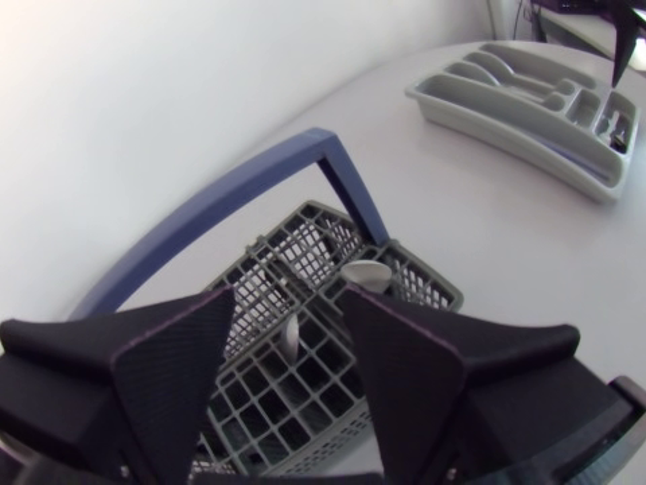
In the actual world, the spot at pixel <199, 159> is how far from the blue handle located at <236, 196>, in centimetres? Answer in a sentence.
The straight-line distance between the spot at pixel <199, 159> and the blue handle located at <236, 196> is 52 cm.
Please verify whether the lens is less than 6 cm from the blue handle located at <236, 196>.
nope
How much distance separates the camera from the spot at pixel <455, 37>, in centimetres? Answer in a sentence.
The distance from the camera to the spot at pixel <455, 37> is 81 cm.
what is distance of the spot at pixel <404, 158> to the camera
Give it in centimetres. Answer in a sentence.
The picture puts the spot at pixel <404, 158> at a depth of 42 cm.
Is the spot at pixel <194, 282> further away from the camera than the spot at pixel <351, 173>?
yep
